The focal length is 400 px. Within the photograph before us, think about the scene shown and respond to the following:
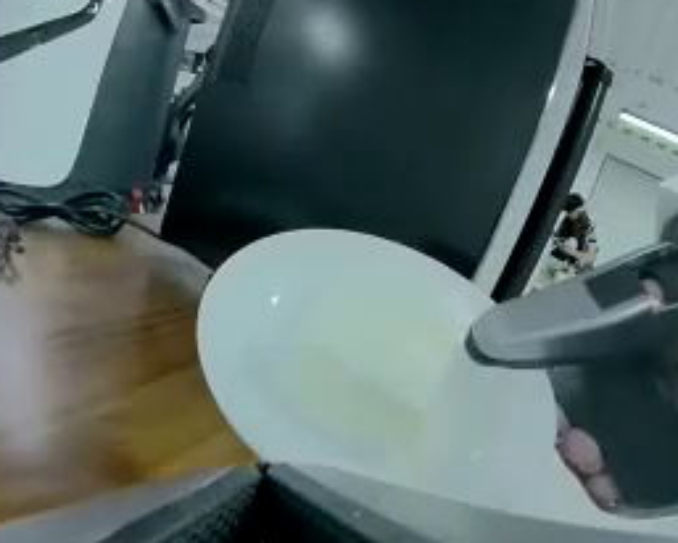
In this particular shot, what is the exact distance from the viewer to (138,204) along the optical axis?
4.859 ft

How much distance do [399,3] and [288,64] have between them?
0.127 metres

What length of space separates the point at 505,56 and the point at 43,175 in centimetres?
150.8

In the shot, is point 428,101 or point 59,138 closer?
point 428,101

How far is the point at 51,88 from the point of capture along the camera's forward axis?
1090mm

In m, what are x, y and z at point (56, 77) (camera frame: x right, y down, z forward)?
(-0.956, -0.690, 1.089)

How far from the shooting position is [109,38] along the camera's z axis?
118.1 centimetres

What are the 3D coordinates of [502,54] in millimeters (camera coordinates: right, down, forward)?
(141, -180, 308)

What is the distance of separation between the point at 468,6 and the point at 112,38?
142.5 centimetres

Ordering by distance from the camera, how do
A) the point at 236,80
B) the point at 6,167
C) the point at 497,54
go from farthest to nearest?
the point at 6,167
the point at 236,80
the point at 497,54

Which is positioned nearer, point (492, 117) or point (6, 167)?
point (492, 117)

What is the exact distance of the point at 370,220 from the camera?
370 millimetres

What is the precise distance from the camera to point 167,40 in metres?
1.386

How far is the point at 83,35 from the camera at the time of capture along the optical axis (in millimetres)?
1096

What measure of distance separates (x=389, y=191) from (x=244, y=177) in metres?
0.167

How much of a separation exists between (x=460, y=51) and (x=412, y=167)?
11.0 centimetres

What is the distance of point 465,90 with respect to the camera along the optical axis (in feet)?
1.065

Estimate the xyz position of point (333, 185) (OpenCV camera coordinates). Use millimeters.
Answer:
(-4, -83, 383)

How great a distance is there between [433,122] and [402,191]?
0.066m

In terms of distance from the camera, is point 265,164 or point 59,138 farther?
point 59,138

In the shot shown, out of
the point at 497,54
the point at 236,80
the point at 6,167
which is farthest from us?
the point at 6,167

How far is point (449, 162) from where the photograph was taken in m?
0.338

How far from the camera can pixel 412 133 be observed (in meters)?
0.347
